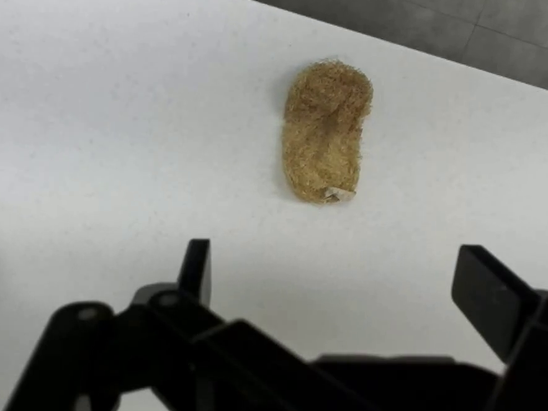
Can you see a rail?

No.

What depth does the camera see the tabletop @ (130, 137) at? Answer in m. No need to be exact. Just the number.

0.40

